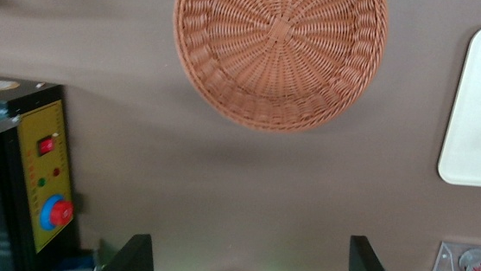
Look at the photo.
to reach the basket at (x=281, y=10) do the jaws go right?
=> Yes.
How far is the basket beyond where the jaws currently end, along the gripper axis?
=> 35.6 cm.
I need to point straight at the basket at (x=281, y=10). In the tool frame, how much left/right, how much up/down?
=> Right 1.8 cm and up 17.3 cm.
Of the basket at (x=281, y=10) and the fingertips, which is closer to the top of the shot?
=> The basket at (x=281, y=10).
